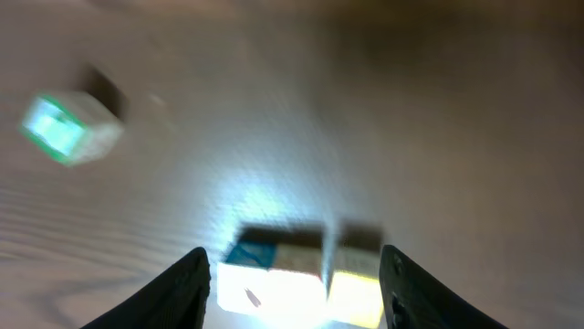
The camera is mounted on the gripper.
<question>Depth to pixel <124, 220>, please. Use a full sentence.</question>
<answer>Pixel <124, 220> is at a depth of 21.1 centimetres.</answer>
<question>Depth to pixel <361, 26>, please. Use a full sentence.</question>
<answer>Pixel <361, 26> is at a depth of 16.5 centimetres.</answer>
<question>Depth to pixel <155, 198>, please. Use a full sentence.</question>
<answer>Pixel <155, 198> is at a depth of 20.4 centimetres.</answer>
